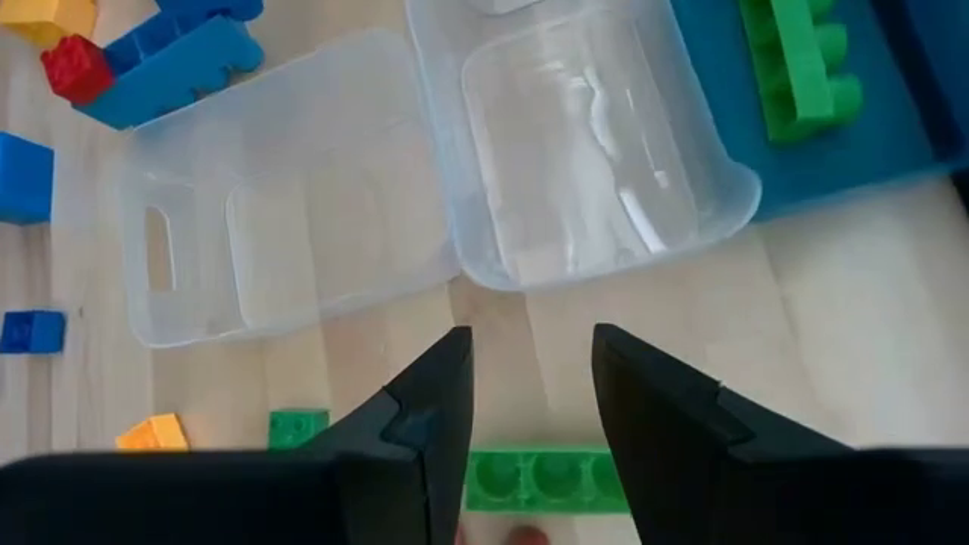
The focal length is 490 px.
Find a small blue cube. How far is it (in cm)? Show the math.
Location: (35, 327)
Edges: (33, 311), (33, 353)
Apparent size = 353 − 311 = 42 px
True size ≈ 3.2 cm
Distance = focal length × true size ÷ apparent size = 490 × 3.2 ÷ 42 = 37.3 cm
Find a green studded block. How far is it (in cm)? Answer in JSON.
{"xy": [812, 100], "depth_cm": 25.6}
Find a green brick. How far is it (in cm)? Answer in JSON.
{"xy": [297, 424], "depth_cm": 30.8}
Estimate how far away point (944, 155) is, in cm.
26.0
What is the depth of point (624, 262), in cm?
29.6
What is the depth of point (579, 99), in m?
0.321
